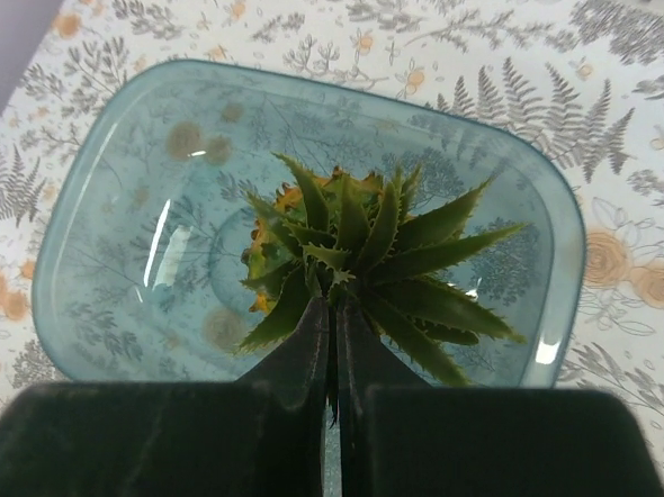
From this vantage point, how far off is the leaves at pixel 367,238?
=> 5.9 in
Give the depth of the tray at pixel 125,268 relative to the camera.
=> 16.3 in
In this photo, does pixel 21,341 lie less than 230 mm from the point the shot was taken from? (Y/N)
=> N
